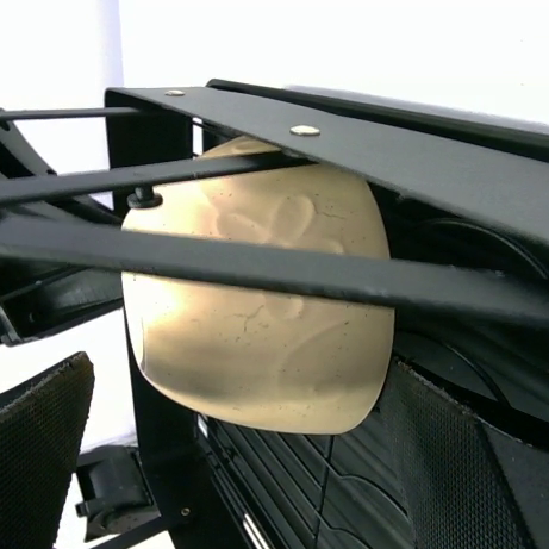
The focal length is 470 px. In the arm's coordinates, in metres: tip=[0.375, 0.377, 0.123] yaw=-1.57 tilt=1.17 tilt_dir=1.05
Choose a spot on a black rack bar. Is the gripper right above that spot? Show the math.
Black rack bar: at (451, 291)
Spot straight below the gripper: (442, 297)
Error right in the picture ≈ 0.080 m
Error up in the picture ≈ 0.052 m
Picture right, in the arm's axes = (cos(yaw), sin(yaw)) = (cos(-1.57), sin(-1.57)) = (0.001, -1.000)
Picture up, in the arm's axes = (-sin(yaw), cos(yaw)) = (1.000, 0.001)
Move = error right * picture right + error up * picture up = 0.080 * (0.001, -1.000) + 0.052 * (1.000, 0.001) = (0.052, -0.080) m
New position = tip + move = (0.375, 0.377) + (0.052, -0.080) = (0.427, 0.297) m
Distance to move = sqrt(0.052^2 + (-0.080)^2) = 0.095 m
Lined up (within 0.02 m)? 0.095 >= 0.02, so no
